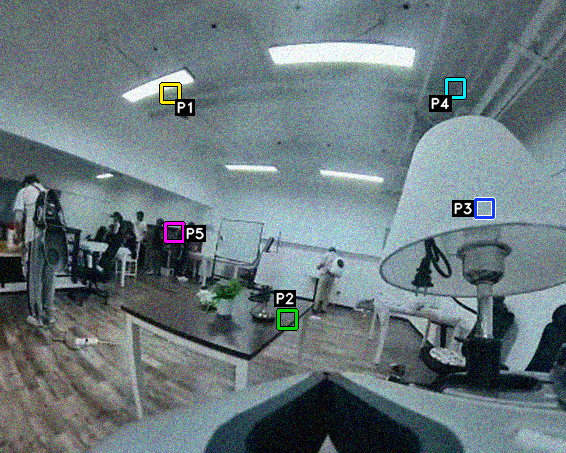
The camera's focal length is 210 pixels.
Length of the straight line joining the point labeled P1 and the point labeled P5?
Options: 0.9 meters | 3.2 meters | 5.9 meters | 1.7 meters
3.2 meters
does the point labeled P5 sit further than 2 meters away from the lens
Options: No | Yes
Yes
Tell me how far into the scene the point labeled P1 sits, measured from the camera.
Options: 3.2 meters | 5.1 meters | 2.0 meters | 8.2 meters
3.2 meters
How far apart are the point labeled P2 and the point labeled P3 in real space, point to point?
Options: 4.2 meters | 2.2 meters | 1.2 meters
1.2 meters
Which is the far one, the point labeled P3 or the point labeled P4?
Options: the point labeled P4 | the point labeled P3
the point labeled P4
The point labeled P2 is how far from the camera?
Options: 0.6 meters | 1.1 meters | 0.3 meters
1.1 meters
